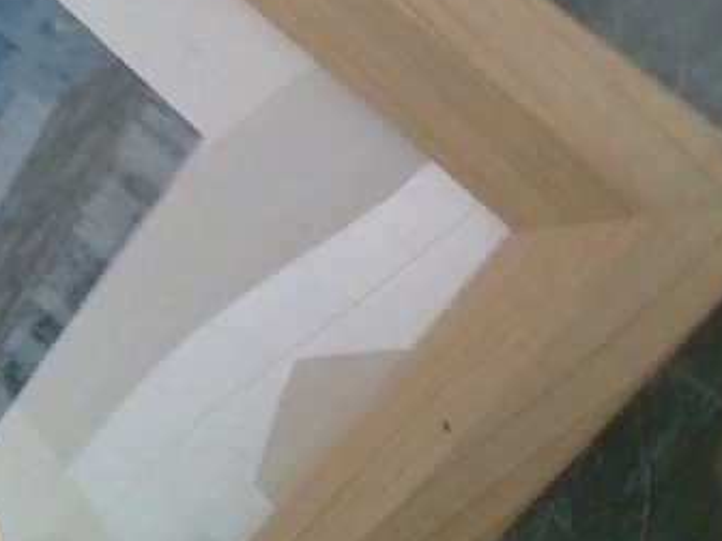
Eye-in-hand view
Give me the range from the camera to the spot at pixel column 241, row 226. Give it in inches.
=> About 5.3 in from the camera.
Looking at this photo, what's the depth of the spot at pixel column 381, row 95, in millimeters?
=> I'd estimate 121 mm.
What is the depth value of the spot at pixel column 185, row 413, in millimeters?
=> About 140 mm.
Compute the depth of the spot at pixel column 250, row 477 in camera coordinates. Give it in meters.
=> 0.134 m from the camera.
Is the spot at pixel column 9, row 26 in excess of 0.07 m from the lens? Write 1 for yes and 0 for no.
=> 1
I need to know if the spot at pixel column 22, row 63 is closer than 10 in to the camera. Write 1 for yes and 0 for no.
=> 1
